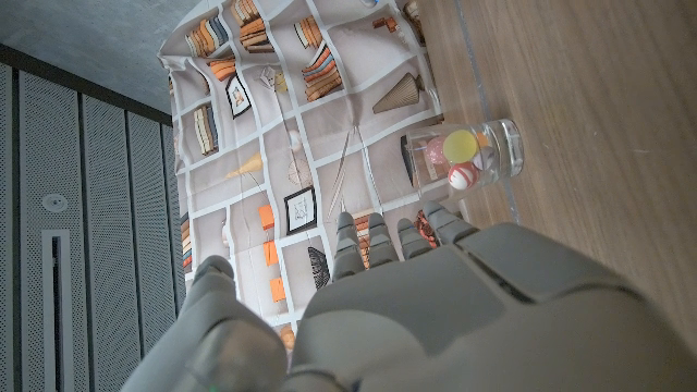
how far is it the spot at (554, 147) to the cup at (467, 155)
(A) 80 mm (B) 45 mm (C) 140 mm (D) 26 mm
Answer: A
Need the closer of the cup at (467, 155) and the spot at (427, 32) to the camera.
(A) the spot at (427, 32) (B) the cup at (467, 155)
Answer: B
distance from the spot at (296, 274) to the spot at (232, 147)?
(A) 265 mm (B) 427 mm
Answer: B
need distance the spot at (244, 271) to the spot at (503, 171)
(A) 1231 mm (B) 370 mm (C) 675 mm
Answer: C
